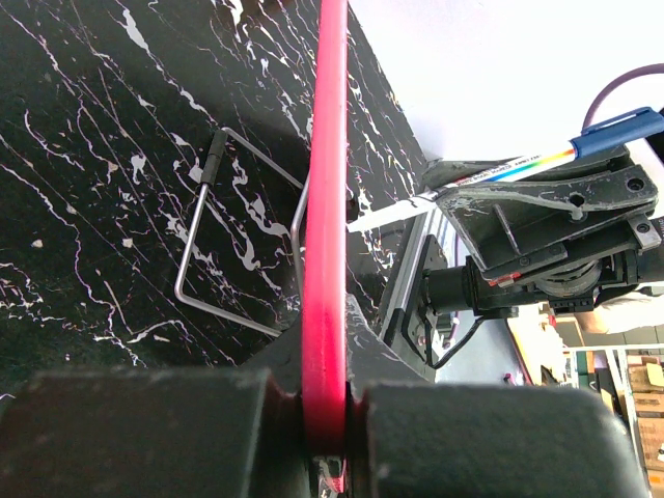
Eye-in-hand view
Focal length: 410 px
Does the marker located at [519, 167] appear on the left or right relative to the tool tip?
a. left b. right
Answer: b.
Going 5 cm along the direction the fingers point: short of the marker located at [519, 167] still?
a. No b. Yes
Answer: b.
